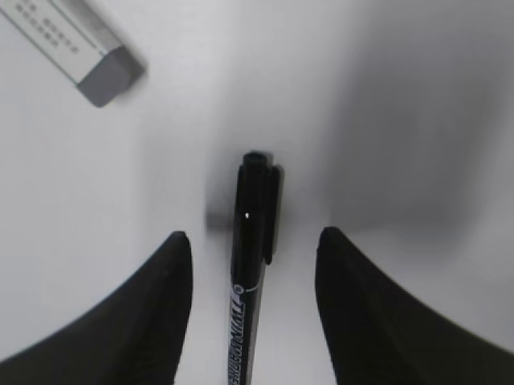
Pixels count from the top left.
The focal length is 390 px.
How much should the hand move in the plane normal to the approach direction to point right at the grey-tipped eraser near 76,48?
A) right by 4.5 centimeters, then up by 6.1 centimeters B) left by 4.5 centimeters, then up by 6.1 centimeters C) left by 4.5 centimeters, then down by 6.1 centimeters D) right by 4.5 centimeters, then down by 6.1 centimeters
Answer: B)
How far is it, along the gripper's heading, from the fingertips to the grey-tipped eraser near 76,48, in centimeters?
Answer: 0.9 centimeters.
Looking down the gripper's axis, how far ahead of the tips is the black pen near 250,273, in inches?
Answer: 0.4 inches.
